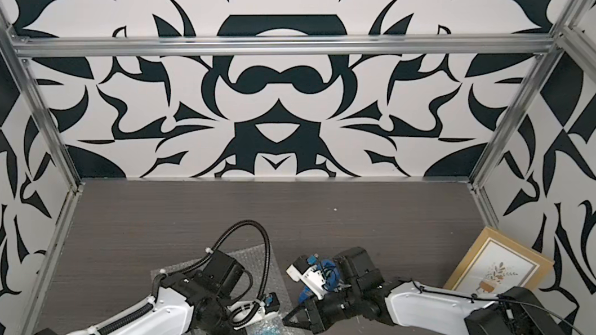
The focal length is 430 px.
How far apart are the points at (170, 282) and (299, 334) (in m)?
0.346
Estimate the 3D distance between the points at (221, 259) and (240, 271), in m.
0.042
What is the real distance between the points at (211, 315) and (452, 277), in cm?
59.0
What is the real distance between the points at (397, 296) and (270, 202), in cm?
62.8
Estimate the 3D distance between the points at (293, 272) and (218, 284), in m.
0.206
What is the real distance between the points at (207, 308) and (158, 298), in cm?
7.5
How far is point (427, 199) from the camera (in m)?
1.230
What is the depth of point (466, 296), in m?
0.578
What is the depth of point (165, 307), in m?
0.580
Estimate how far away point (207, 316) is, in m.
0.657
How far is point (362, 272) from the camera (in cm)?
76.1
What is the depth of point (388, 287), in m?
0.709
